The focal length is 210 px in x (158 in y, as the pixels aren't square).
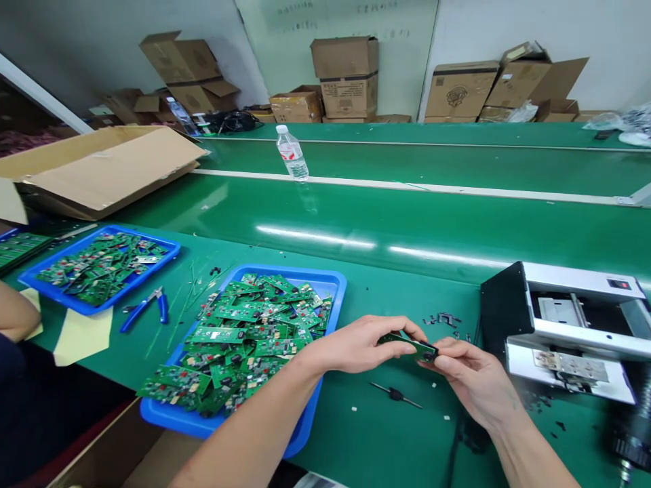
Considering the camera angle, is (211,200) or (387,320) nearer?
(387,320)

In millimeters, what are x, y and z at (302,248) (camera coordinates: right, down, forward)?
(-56, 15, 569)

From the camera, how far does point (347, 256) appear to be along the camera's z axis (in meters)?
0.52

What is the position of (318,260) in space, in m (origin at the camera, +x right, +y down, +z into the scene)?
(-0.013, 0.054, 0.515)

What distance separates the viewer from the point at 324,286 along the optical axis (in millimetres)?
450

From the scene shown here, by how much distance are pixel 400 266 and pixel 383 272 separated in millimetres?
49

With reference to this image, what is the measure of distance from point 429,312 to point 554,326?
18.7cm

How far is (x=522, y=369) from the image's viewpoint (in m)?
0.25

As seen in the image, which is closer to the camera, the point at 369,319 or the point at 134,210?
the point at 369,319

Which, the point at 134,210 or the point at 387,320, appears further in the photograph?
the point at 134,210

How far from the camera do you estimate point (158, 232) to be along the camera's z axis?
0.70m

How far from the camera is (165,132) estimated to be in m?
0.85

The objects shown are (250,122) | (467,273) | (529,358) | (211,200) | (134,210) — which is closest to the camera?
(529,358)

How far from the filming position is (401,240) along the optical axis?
25.54 inches

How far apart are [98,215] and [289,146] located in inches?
28.39

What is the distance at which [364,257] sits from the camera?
521mm

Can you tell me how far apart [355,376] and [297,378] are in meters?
0.14

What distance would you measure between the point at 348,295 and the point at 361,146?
0.85 metres

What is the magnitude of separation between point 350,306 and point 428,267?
0.21 metres

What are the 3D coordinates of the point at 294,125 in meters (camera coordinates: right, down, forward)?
(-0.175, -0.939, 1.300)

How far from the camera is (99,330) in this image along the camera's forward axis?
51.2cm

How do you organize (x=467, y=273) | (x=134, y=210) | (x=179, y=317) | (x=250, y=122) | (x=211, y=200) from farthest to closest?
(x=250, y=122), (x=211, y=200), (x=134, y=210), (x=179, y=317), (x=467, y=273)

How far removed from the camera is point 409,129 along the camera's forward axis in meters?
1.07
